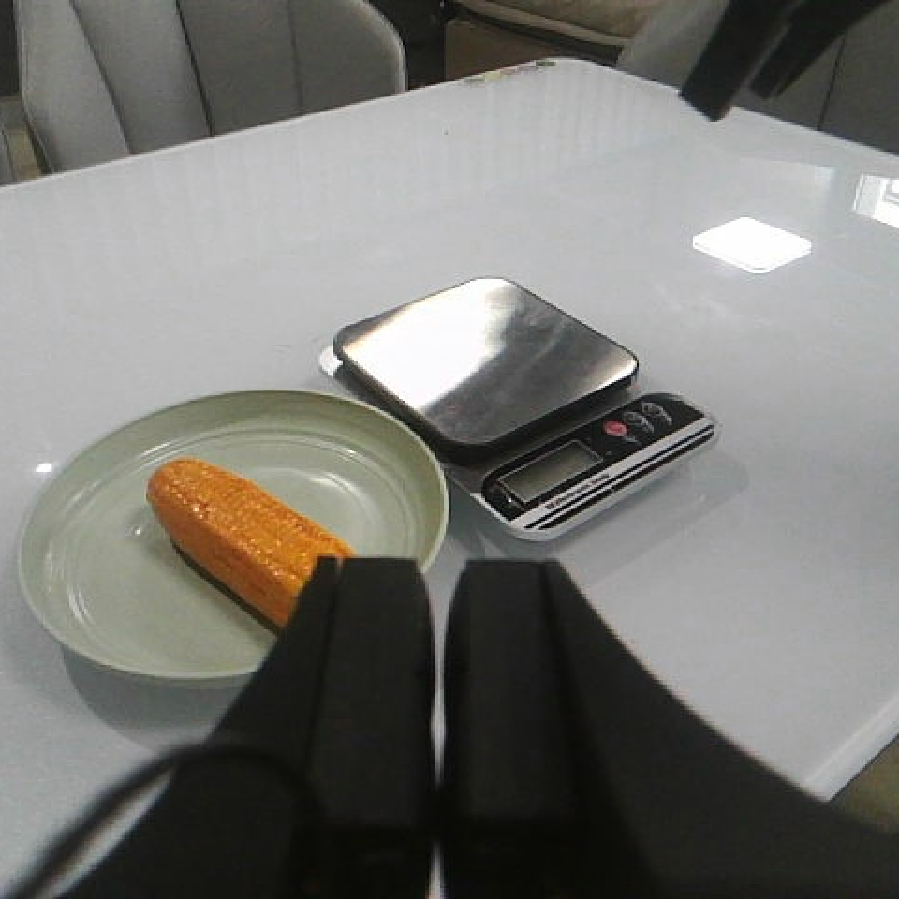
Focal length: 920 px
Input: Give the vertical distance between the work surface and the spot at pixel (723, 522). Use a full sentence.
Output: Relative to the work surface, the height of the spot at pixel (723, 522) is 0 millimetres.
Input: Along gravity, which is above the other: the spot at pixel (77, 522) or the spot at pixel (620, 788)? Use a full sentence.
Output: Of the spot at pixel (77, 522) and the spot at pixel (620, 788), the spot at pixel (620, 788) is higher.
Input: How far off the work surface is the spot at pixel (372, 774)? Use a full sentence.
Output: Measured up from the work surface, the spot at pixel (372, 774) is at 252 millimetres.
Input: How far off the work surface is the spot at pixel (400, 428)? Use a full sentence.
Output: The spot at pixel (400, 428) is 33 millimetres above the work surface.
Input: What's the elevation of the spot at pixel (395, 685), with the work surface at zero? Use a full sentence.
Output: The spot at pixel (395, 685) is 249 millimetres above the work surface.
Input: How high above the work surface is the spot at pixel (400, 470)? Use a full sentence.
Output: Relative to the work surface, the height of the spot at pixel (400, 470) is 20 millimetres.
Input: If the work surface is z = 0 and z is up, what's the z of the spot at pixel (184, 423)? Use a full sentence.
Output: The spot at pixel (184, 423) is 22 millimetres above the work surface.
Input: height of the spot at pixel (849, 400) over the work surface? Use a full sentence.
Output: Relative to the work surface, the height of the spot at pixel (849, 400) is 0 millimetres.
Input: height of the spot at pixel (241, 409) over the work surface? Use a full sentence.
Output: The spot at pixel (241, 409) is 22 millimetres above the work surface.
